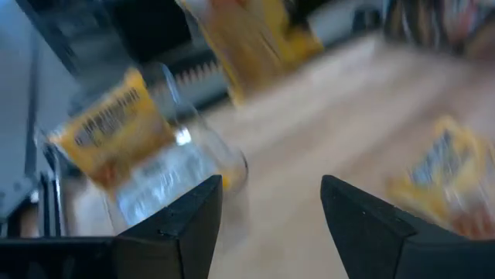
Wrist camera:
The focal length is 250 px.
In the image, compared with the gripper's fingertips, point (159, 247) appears lower.
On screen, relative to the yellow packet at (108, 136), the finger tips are lower.
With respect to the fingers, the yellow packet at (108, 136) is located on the left.
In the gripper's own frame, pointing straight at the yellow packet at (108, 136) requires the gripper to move down.
